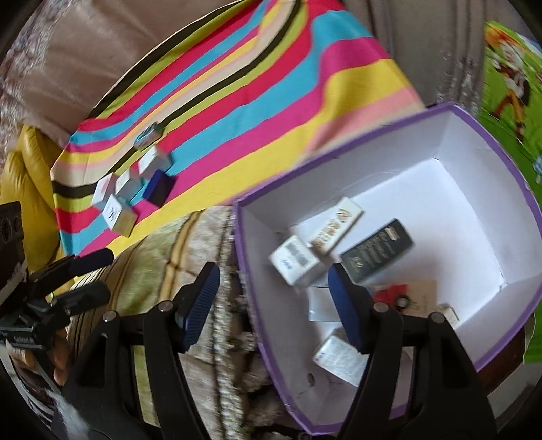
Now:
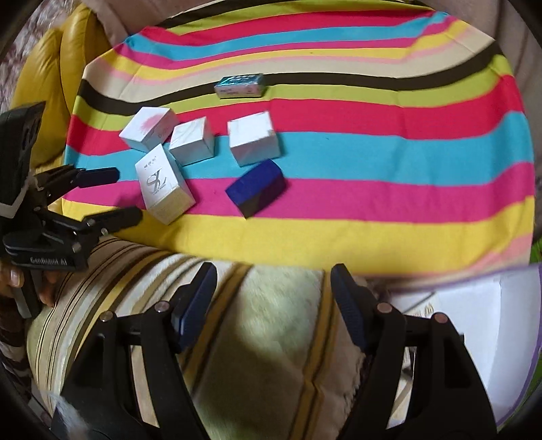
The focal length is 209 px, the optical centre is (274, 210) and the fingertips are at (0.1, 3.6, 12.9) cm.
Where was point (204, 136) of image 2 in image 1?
[130, 176]
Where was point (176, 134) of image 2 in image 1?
[117, 185]
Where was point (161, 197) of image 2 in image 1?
[114, 221]
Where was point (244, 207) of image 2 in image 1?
[157, 203]
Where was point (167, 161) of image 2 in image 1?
[116, 202]
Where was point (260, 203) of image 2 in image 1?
[165, 196]
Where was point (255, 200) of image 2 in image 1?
[160, 196]
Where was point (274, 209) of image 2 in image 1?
[171, 195]
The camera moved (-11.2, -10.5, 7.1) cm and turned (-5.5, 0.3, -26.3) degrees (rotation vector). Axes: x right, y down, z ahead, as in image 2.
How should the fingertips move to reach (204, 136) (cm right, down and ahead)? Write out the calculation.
Match in image 1: (130, 176)
Lens distortion: too large to triangulate
Depth by eye ≈ 20.3 cm
Right of the camera ≈ -7.4 cm
Down from the camera ≈ -7.9 cm
From the fingertips = (right, down, depth) − fingertips = (-7.4, -7.9, 20.3) − (0.1, 3.6, 12.9) = (-7.5, -11.5, 7.4) cm
Would the fingertips close on that exact spot? no
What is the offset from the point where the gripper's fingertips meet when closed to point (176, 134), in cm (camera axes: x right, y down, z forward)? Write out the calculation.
Match in image 1: (117, 185)
Lens distortion: too large to triangulate
Depth by eye ≈ 20.7 cm
Right of the camera ≈ -11.2 cm
Down from the camera ≈ -8.7 cm
From the fingertips = (right, down, depth) − fingertips = (-11.2, -8.7, 20.7) − (0.1, 3.6, 12.9) = (-11.3, -12.3, 7.8) cm
Would the fingertips close on that exact spot? no
